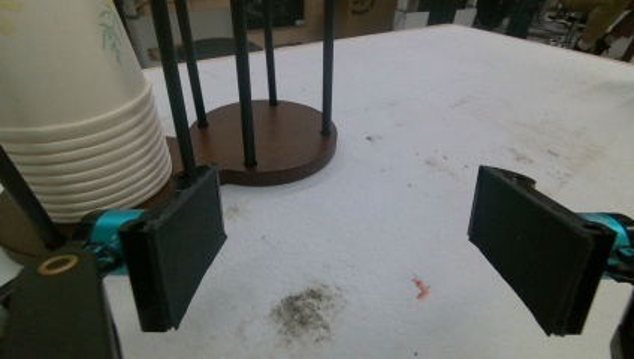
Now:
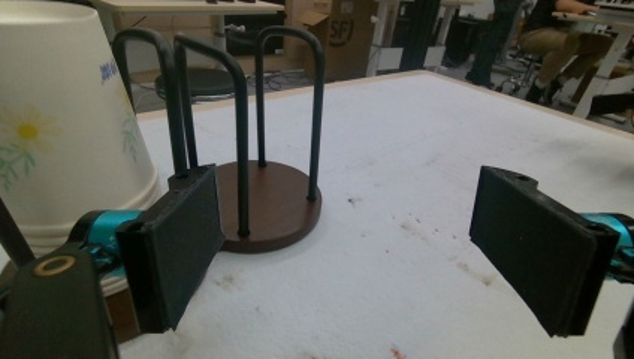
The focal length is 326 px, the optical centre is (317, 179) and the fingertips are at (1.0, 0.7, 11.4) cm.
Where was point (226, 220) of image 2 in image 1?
[231, 153]
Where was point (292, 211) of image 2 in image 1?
[304, 145]
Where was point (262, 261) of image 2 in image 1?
[270, 193]
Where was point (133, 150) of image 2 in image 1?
[116, 49]
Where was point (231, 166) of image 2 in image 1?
[236, 106]
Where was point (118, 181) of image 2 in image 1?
[99, 80]
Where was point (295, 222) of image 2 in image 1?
[307, 155]
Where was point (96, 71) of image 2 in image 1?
out of view
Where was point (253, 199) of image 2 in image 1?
[262, 134]
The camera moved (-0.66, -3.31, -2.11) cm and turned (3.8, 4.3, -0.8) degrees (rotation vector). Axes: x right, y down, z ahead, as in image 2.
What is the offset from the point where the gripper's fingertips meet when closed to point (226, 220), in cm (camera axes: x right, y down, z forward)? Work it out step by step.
Same point in image 1: (231, 153)
Lens distortion: small
Without the rotation = (231, 153) rotated by (-3.8, -4.3, 0.8) degrees = (205, 173)
Shift in y = 173 - 220 = -47 px
Pixels from centre = 173 - 179 = -6 px
Depth = (focal length · move down - pixels from centre · move ahead) / shift = (326 · (-3.31) - (-6) · (-2.11)) / (-47) = (-1079.06 - 12.66) / (-47) = -1091.72 / (-47) = 23.2 cm
Right of the camera = (x - centre x) · depth / focal length = (226 - 317) · 23.2 / 326 = -6.5 cm
Down from the camera = (y - centre y) · depth / focal length = (220 - 179) · 23.2 / 326 = 2.9 cm
From the fingertips = (right, down, depth) - fingertips = (-6.5, 2.9, 23.2) - (1.0, 0.7, 11.4) = (-7.5, 2.2, 11.8) cm
Would the fingertips close on that exact spot? no
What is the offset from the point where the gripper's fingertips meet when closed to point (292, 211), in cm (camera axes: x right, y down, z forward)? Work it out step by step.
Same point in image 1: (304, 145)
Lens distortion: small
Without the rotation = (304, 145) rotated by (-3.8, -4.3, 0.8) degrees = (280, 166)
Shift in y = 166 - 211 = -45 px
Pixels from centre = 166 - 179 = -13 px
Depth = (focal length · move down - pixels from centre · move ahead) / shift = (326 · (-3.31) - (-13) · (-2.11)) / (-45) = (-1079.06 - 27.43) / (-45) = -1106.49 / (-45) = 24.6 cm
Right of the camera = (x - centre x) · depth / focal length = (292 - 317) · 24.6 / 326 = -1.9 cm
Down from the camera = (y - centre y) · depth / focal length = (211 - 179) · 24.6 / 326 = 2.4 cm
From the fingertips = (right, down, depth) - fingertips = (-1.9, 2.4, 24.6) - (1.0, 0.7, 11.4) = (-2.9, 1.7, 13.2) cm
Would the fingertips close on that exact spot? no
